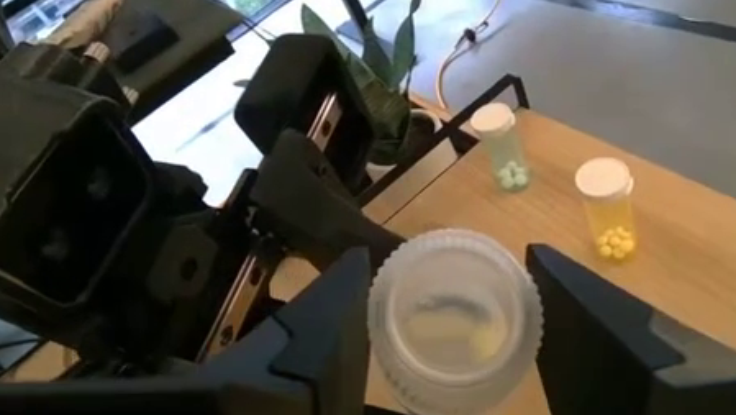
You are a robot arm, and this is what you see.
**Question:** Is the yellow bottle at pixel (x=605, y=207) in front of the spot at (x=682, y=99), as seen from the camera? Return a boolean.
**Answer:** True

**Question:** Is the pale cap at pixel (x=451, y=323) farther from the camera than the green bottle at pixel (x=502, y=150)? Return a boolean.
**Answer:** False

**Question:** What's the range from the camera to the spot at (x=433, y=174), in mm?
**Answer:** 400 millimetres.

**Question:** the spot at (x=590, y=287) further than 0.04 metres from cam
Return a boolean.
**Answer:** True

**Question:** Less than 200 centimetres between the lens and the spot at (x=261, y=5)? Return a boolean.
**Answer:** False

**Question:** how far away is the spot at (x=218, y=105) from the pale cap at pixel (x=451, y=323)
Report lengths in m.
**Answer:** 3.128 metres.

